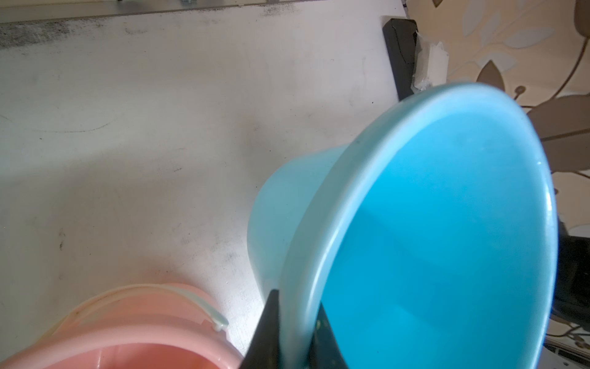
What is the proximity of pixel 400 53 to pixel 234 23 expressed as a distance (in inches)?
14.74

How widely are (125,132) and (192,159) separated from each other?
94 mm

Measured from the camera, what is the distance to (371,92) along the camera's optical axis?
469 millimetres

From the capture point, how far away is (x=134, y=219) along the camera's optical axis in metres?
0.292

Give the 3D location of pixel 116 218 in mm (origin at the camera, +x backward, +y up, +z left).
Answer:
(-285, -45, 246)

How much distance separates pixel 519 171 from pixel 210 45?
1.369 ft

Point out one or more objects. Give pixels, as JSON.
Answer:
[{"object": "pink bucket", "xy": [127, 335]}]

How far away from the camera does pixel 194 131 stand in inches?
12.98

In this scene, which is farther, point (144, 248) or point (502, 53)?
point (502, 53)

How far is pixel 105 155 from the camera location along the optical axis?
0.286m

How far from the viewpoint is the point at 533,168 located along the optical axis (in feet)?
0.325

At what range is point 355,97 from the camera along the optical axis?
451 millimetres

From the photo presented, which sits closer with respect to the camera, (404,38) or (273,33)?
(273,33)

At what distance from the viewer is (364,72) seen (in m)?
0.467

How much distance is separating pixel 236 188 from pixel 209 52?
22.1cm

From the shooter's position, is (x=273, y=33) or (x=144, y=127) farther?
(x=273, y=33)

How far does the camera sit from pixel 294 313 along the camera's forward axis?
64 mm

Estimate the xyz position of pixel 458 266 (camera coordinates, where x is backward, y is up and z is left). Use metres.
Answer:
(-0.148, -0.056, -0.118)
